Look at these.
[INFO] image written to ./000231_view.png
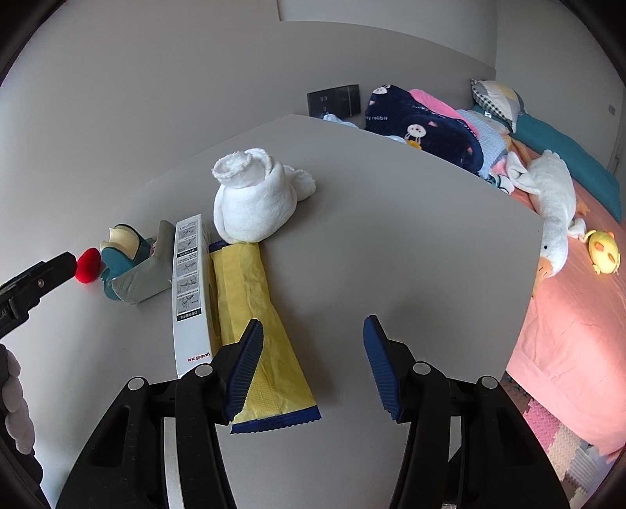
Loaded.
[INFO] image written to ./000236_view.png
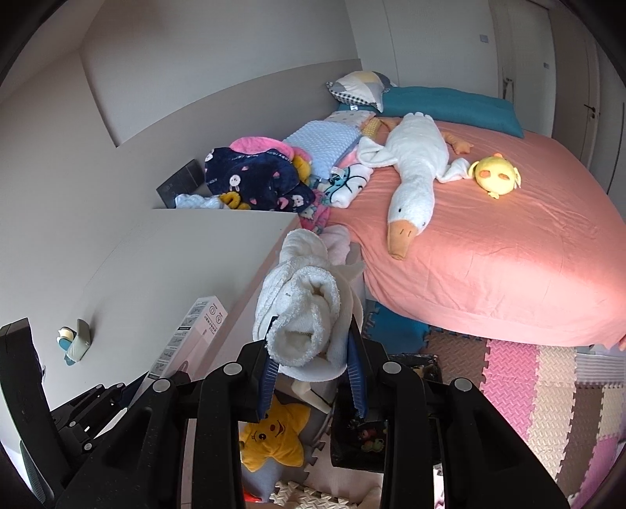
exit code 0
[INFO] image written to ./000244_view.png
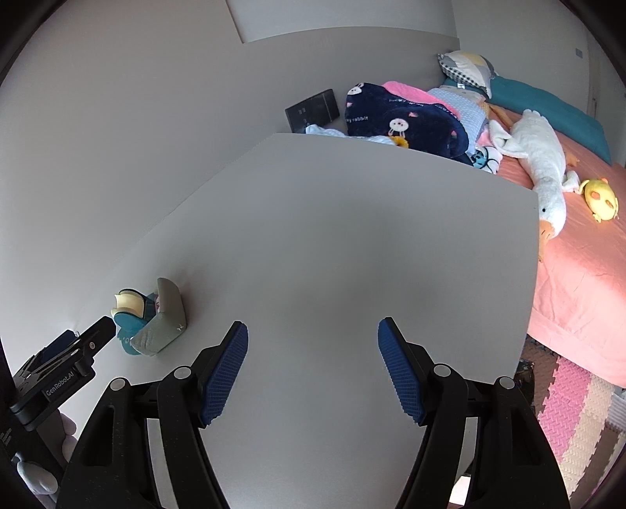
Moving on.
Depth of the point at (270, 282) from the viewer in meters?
0.219
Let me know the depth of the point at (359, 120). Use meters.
0.489
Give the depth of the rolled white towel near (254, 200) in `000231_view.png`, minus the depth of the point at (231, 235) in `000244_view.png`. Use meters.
-0.127
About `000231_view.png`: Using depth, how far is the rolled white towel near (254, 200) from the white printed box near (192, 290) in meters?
0.072
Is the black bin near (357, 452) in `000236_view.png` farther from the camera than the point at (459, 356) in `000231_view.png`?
Yes.
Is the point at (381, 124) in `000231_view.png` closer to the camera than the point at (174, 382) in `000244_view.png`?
No.
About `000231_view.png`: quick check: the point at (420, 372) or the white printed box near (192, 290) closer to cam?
point at (420, 372)
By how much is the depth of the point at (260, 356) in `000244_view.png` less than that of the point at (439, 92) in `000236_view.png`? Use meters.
1.052
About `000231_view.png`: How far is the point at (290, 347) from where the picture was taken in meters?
0.133
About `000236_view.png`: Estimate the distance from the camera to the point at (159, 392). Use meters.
0.060
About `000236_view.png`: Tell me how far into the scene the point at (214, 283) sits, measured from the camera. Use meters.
0.302
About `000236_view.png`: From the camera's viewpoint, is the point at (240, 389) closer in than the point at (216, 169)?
Yes.
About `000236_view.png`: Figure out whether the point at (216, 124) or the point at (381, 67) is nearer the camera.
point at (216, 124)
